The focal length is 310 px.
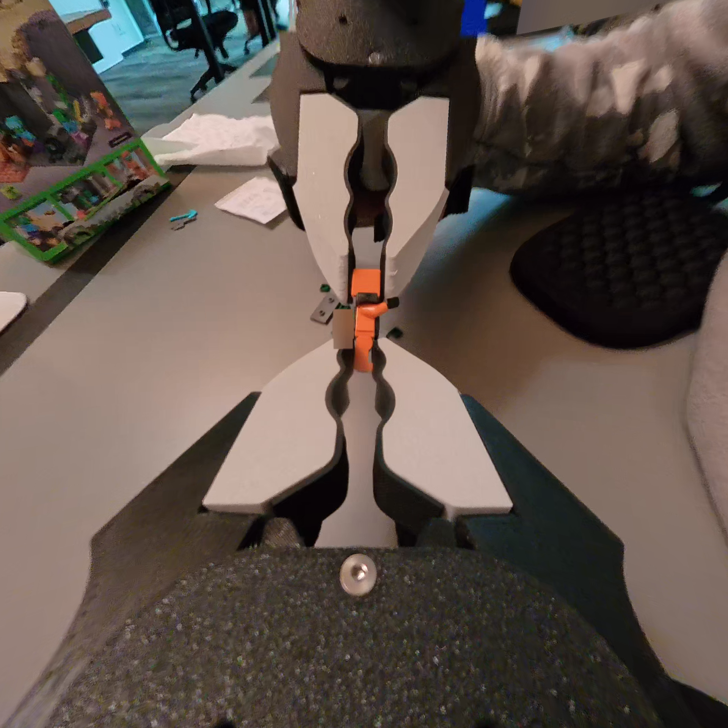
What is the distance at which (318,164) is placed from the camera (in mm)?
133

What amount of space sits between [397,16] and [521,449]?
0.602 ft

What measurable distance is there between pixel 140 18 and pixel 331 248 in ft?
23.384

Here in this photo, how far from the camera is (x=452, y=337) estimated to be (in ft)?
0.781

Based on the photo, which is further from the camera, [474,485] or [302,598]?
[474,485]

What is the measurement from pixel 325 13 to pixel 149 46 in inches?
267.30

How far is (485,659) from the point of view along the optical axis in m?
0.041

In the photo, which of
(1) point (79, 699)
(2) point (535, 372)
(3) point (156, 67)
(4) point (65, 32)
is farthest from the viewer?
(3) point (156, 67)

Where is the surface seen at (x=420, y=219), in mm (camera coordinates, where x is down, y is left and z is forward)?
(-61, -24, 130)

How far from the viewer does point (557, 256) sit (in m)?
0.244

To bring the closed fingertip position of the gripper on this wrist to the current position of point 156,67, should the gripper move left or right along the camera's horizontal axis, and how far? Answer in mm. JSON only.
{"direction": "left", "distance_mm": 2557}

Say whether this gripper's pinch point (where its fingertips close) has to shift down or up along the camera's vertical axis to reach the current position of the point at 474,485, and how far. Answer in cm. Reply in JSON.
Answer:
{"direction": "down", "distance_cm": 3.6}

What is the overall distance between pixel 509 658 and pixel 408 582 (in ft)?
0.050

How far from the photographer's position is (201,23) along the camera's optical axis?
2.293m

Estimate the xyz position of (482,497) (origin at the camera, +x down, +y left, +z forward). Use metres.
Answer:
(0.028, -0.025, 0.065)

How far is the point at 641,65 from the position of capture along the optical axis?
0.229 metres

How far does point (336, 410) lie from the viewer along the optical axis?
0.343 feet

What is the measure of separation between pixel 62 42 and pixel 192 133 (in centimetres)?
21.2

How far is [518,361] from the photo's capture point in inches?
8.64

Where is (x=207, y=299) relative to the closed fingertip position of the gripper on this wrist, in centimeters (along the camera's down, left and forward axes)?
(-5.3, 15.1, 15.3)

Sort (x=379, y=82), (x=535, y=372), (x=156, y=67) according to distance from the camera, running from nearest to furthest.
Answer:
(x=379, y=82), (x=535, y=372), (x=156, y=67)

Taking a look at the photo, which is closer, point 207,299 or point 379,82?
point 379,82

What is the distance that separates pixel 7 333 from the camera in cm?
30.6

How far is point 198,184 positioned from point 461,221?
37.2 cm

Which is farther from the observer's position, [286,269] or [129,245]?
[129,245]

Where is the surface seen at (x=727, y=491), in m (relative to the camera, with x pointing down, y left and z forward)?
(0.064, -0.183, 0.154)

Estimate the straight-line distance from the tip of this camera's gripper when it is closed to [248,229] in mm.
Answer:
289
